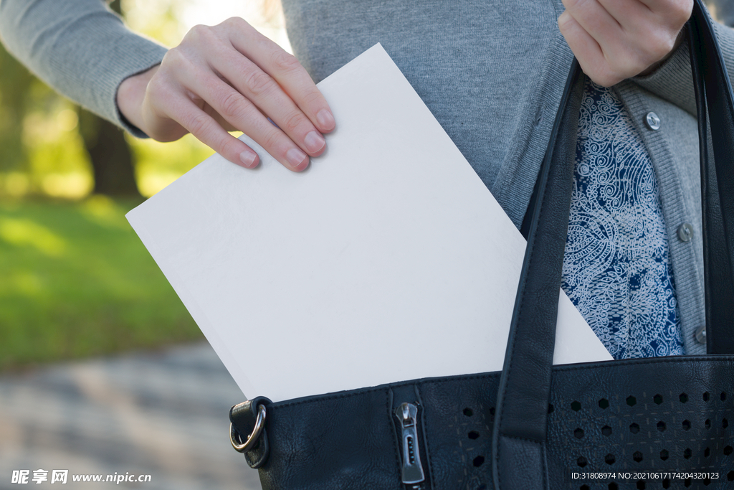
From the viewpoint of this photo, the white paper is 531 millimetres away.
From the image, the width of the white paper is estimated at 240 millimetres.
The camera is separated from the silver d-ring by 498 millimetres.
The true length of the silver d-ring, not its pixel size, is 35 millimetres.
